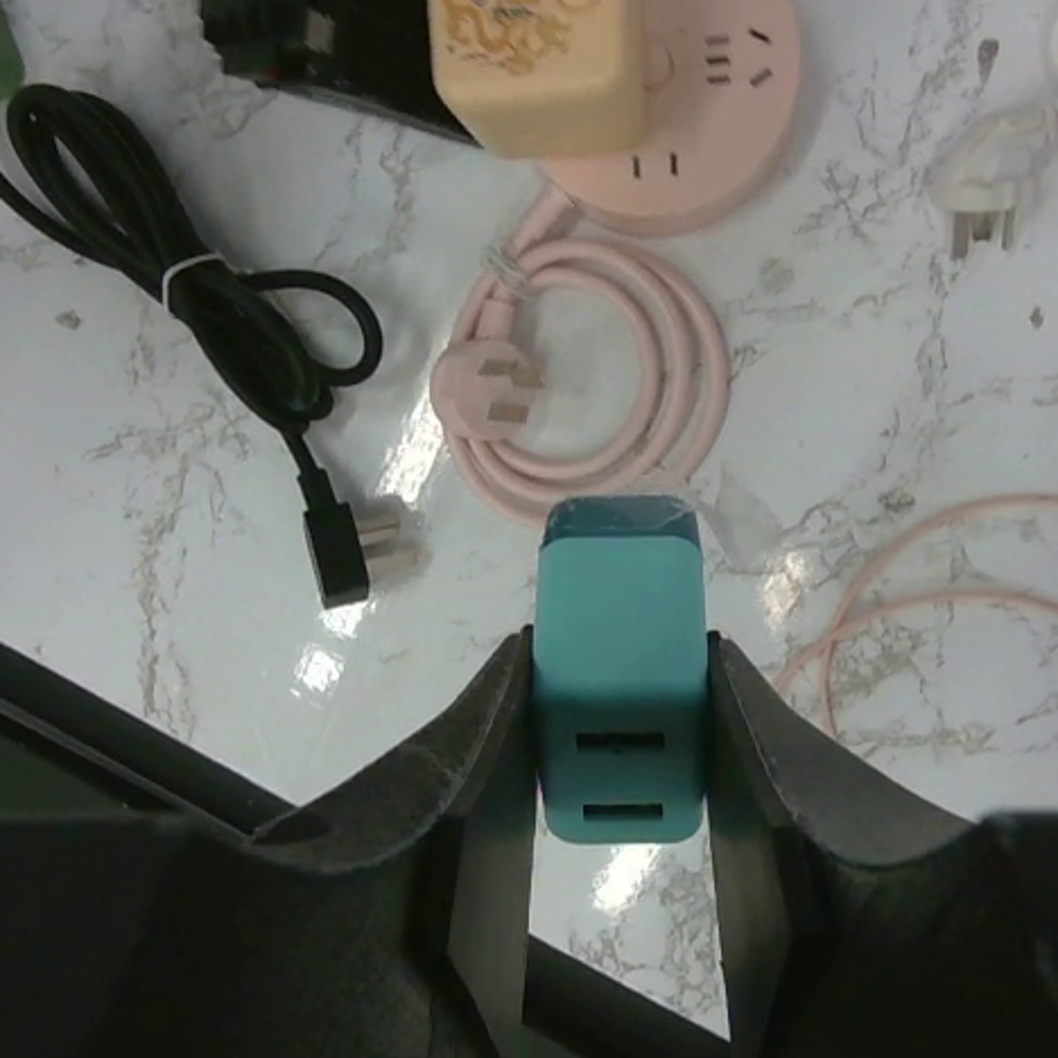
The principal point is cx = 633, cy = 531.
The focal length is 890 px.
Q1. What is the camera-relative position of the cream cube socket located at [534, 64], in cm, with the axes x right, y down, z forward?
A1. -2.8, -13.0, 24.5

